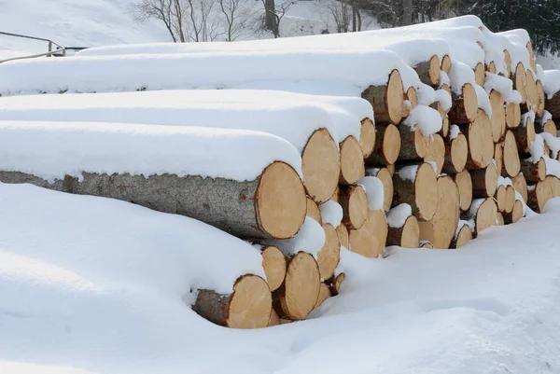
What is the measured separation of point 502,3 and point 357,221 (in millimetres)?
16630

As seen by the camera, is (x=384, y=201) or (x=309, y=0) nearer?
(x=384, y=201)

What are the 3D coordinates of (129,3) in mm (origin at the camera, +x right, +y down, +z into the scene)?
(-6118, -7463, 22891)

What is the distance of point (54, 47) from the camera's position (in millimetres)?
17250

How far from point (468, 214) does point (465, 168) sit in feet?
1.25

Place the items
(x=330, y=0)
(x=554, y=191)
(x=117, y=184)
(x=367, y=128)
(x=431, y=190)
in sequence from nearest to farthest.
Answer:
(x=117, y=184) < (x=367, y=128) < (x=431, y=190) < (x=554, y=191) < (x=330, y=0)

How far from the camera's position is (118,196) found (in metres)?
2.55

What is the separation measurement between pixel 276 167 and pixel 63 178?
1087 millimetres

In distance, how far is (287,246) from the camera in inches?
98.3

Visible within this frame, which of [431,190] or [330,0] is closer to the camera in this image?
[431,190]

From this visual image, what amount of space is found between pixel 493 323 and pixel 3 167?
2420 mm

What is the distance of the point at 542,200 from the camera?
18.4 ft

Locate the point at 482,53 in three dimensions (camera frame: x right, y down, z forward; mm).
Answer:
(1698, -1121, 4738)

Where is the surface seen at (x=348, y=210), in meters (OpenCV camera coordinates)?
(0.37, 0.13, 3.08)

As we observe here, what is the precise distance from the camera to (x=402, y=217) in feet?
11.9

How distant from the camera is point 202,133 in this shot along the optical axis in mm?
2393

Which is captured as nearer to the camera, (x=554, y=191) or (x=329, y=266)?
(x=329, y=266)

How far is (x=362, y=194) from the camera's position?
3162mm

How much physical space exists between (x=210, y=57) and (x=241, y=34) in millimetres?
19007

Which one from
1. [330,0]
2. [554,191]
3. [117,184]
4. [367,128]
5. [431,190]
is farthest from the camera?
[330,0]

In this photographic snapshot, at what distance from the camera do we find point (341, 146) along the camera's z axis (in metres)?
2.94

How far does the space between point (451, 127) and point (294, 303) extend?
228 cm
